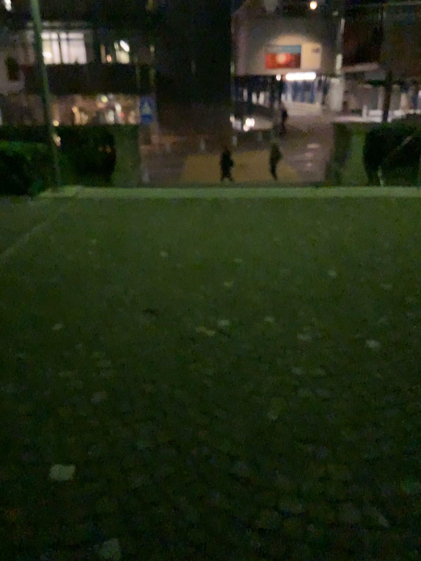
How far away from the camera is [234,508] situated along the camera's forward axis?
1.81 metres

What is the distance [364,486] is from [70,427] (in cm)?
134

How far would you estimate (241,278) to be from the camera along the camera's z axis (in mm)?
4105

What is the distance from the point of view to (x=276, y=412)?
237 centimetres

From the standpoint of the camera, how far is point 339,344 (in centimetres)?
301

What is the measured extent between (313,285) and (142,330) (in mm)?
1531

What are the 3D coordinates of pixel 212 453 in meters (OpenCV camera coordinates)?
(0.01, 0.79, 2.10)

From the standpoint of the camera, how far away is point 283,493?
1.87m

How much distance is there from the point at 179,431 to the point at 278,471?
0.50m

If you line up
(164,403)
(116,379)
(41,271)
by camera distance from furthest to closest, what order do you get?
1. (41,271)
2. (116,379)
3. (164,403)

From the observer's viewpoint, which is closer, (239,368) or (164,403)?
(164,403)

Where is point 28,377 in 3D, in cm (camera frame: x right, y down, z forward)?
(-102, 58, 267)

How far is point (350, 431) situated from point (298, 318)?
1.22 metres

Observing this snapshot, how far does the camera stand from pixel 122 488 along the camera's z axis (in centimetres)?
192

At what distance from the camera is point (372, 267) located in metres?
4.30

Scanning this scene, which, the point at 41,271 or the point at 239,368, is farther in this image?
the point at 41,271

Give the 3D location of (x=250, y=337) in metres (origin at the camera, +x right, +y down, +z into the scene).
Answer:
(0.26, 0.41, 3.11)

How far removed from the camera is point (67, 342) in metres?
3.05

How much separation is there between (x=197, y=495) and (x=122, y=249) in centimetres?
334

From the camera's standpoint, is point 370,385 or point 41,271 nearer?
point 370,385

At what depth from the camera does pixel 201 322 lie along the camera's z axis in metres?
3.33

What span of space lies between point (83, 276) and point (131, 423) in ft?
7.02

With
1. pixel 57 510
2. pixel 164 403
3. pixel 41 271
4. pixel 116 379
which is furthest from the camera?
pixel 41 271
